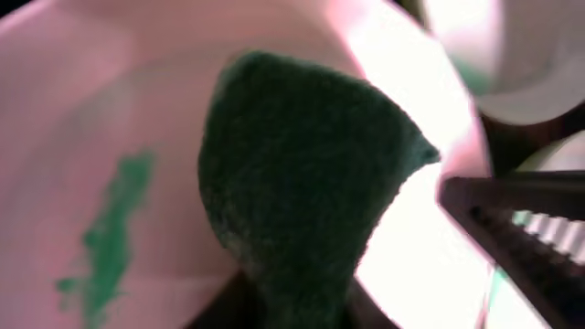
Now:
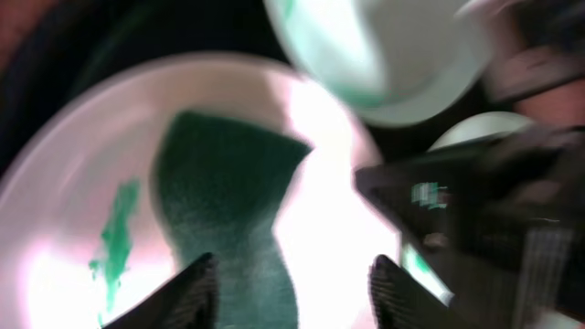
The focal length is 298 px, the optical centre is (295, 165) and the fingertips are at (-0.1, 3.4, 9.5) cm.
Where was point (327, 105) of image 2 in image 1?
[444, 82]
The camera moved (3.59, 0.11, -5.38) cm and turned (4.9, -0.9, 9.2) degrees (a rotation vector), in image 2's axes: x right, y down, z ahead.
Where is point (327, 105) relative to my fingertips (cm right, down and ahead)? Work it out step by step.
Same point in image 1: (444, 82)
Lens distortion: small
With the camera's turn undone = (444, 82) rotated by (-4.9, 0.9, -9.2) degrees = (433, 86)
Parallax in x = 433 - 327 = 106 px
Pixels from centre = 433 - 295 = 138 px
Depth = (focal length * move right - pixels from centre * move ahead) / parallax = (298 * 3.59 - 138 * (-5.38)) / 106 = (1069.82 - (-742.44)) / 106 = 1812.26 / 106 = 17.1 cm
Right of the camera = (x - centre x) * depth / focal length = (327 - 295) * 17.1 / 298 = 1.8 cm
Down from the camera = (y - centre y) * depth / focal length = (105 - 165) * 17.1 / 298 = -3.4 cm
From the fingertips = (right, down, depth) - fingertips = (1.8, -3.4, 17.1) - (-0.1, 3.4, 9.5) = (1.9, -6.8, 7.6) cm
Between the fingers? no
